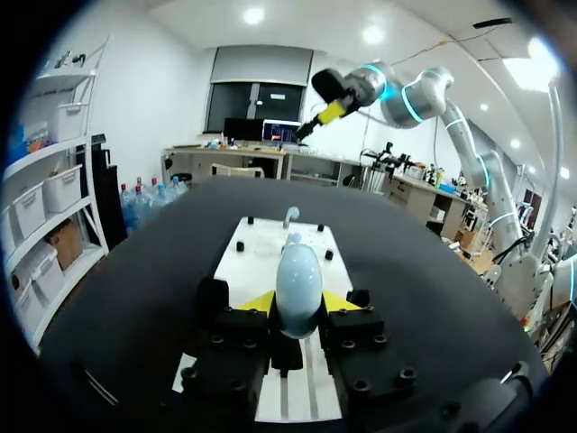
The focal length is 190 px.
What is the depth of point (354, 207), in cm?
50.3
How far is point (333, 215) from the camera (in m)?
0.43
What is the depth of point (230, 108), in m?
2.58
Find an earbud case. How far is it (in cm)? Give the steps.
Pixel: (298, 283)
Edges: (276, 291), (321, 291)
Size in the image = 321 − 276 = 45 px
Physical size ≈ 2.6 cm
Depth = focal length × physical size / size in the image = 190 × 2.6 / 45 = 11.0 cm
